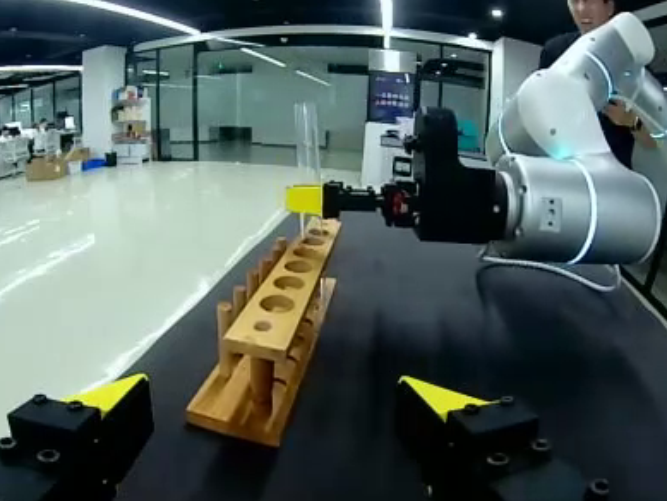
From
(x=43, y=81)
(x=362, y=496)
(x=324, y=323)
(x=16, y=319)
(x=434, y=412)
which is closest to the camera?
(x=434, y=412)

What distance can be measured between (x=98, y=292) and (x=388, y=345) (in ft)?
7.21

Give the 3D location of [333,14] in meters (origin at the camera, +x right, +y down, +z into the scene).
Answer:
(0.109, -3.586, 4.674)

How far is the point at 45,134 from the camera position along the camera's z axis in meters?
4.74

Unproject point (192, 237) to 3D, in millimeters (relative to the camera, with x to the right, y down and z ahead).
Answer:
(-1196, -111, 2920)

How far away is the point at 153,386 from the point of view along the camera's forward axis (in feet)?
0.82

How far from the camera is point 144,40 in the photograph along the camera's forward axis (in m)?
5.08

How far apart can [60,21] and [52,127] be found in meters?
2.32

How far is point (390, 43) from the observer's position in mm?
5543

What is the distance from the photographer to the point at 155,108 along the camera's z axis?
556.4cm

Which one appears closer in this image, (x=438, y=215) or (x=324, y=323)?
(x=438, y=215)

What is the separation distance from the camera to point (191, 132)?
18.888 ft

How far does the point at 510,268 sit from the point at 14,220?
14.486 feet

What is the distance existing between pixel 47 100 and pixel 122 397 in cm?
776.8

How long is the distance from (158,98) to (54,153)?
84.93 inches

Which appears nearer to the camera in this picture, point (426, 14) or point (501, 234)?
point (501, 234)

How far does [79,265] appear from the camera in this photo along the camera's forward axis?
222.5 cm

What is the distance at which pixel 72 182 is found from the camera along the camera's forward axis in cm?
446.3

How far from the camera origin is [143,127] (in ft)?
17.67

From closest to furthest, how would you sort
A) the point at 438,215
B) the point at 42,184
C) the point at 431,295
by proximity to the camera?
the point at 438,215 < the point at 431,295 < the point at 42,184

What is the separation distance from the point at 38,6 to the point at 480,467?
5573 mm

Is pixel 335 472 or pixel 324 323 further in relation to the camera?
pixel 324 323

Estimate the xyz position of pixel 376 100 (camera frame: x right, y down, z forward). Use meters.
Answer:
(0.673, -2.191, 4.974)
